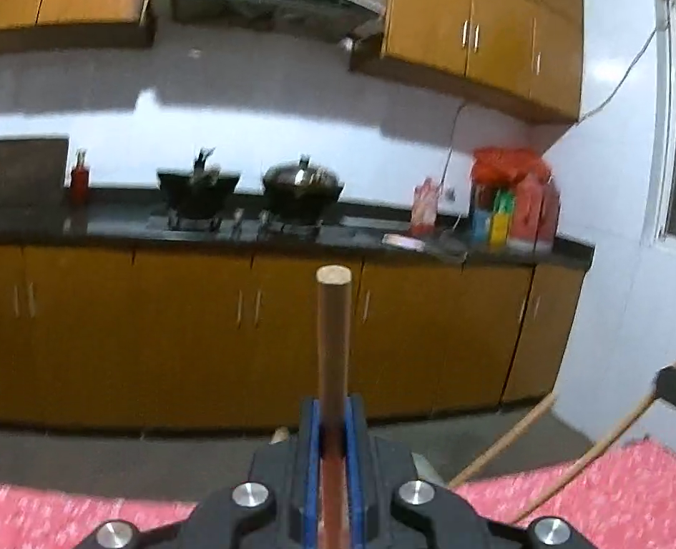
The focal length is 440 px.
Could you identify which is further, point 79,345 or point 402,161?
point 402,161

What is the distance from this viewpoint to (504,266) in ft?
5.417

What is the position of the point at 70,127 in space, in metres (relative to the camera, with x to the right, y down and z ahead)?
(-1.097, -0.625, 1.502)

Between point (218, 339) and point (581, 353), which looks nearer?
point (218, 339)

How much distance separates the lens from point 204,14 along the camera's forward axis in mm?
1440

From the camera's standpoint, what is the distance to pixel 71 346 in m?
1.203

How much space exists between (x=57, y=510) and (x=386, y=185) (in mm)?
1867

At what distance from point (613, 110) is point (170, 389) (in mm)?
2194

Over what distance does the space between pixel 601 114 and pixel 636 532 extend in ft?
6.323

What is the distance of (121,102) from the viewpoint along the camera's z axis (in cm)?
155.4

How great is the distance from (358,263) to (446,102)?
1.092 m

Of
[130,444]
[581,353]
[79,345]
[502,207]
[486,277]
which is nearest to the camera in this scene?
[79,345]

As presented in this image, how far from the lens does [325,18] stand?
1.460 meters

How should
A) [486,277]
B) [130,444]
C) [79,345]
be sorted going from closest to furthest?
[79,345], [130,444], [486,277]

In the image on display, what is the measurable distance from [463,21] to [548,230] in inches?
41.36

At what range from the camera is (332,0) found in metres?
1.322

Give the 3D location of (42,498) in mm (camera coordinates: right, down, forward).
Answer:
(-324, 240, 354)

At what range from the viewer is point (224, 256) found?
1.301 meters

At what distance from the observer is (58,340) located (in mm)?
1183

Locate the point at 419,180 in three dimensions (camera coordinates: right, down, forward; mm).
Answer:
(390, -453, 2056)

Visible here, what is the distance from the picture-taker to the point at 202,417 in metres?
1.412

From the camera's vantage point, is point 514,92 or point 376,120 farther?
point 376,120

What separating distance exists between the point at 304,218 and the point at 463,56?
935mm
